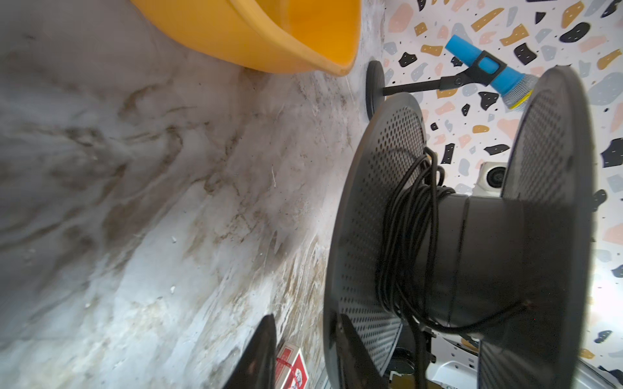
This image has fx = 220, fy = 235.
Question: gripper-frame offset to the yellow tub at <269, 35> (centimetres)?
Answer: 1.4cm to the left, 10.5cm up, 4.4cm forward

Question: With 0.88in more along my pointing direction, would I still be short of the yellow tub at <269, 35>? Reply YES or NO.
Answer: YES

